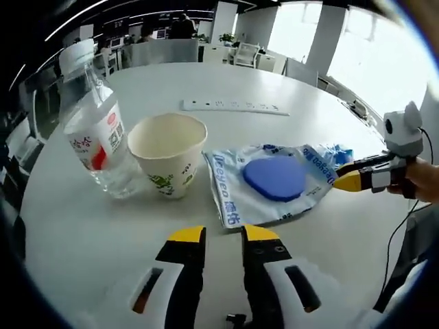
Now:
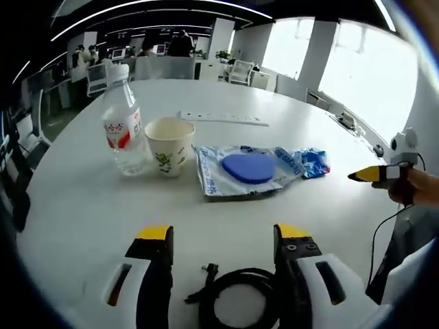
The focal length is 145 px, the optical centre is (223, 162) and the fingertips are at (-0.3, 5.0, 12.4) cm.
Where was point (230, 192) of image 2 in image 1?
[257, 218]
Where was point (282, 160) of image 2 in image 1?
[314, 165]
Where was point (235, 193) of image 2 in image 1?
[264, 220]
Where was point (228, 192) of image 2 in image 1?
[255, 220]
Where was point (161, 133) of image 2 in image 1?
[154, 146]
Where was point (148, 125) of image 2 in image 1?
[134, 130]
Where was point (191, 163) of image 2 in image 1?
[201, 174]
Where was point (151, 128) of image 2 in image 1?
[137, 138]
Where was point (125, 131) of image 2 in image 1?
[97, 146]
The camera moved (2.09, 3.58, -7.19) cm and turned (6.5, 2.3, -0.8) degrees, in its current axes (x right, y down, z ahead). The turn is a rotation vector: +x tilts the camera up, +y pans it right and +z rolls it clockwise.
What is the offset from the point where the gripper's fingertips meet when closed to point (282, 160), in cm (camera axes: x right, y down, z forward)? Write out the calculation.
In image 1: (314, 165)
Lens distortion: too large to triangulate
Depth by eye ≈ 29.6 cm
Right of the camera ≈ 12.8 cm
Down from the camera ≈ -0.5 cm
From the fingertips = (right, down, depth) − fingertips = (12.8, -0.5, 29.6) − (-0.3, 5.0, 12.4) = (13.1, -5.5, 17.2) cm
Between the fingers? no
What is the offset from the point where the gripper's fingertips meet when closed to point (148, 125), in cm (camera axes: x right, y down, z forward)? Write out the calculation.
In image 1: (134, 130)
Lens distortion: large, but it has little effect on this depth
With the camera's turn undone = (134, 130) rotated by (-6.5, -2.3, 0.8) degrees = (128, 145)
Shift in x = 128 − 148 = -20 px
Pixels from centre = 128 − 223 = -95 px
Depth = (focal length × move right − pixels from centre × move ahead) ÷ shift = (145 × 2.09 − (-95) × (-7.19)) ÷ (-20) = (303.05 − 683.05) ÷ (-20) = -380 ÷ (-20) = 19.0 cm
Right of the camera ≈ -11.2 cm
Down from the camera ≈ -5.6 cm
From the fingertips = (right, down, depth) − fingertips = (-11.2, -5.6, 19.0) − (-0.3, 5.0, 12.4) = (-10.9, -10.6, 6.6) cm
Between the fingers? no
